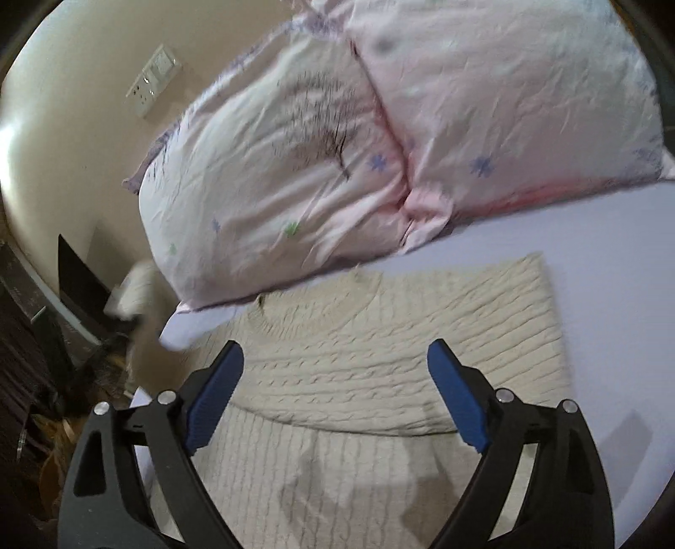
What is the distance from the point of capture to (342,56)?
23.2 centimetres

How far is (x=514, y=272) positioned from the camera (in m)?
0.188

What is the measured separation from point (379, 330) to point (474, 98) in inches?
9.64

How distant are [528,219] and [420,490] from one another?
0.266m

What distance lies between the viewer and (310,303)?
32.1 cm

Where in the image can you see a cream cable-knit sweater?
(392, 346)

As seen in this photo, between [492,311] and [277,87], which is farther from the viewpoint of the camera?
[277,87]

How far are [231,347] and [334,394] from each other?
0.446 ft

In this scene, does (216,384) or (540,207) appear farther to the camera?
(540,207)

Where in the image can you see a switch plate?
(154, 80)

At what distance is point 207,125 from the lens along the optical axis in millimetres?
295

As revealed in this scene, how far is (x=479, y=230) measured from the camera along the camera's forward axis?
0.248 metres

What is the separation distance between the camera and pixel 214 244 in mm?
366

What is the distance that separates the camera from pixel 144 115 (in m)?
0.399

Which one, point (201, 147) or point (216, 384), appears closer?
point (216, 384)

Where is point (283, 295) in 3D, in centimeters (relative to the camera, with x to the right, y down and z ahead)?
(-7.1, 2.4, 37.4)

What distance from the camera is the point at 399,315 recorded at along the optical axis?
0.764 feet

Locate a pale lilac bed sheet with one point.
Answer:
(612, 296)

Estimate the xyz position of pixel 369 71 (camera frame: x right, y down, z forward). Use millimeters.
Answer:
(44, -245, 236)

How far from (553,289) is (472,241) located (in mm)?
106
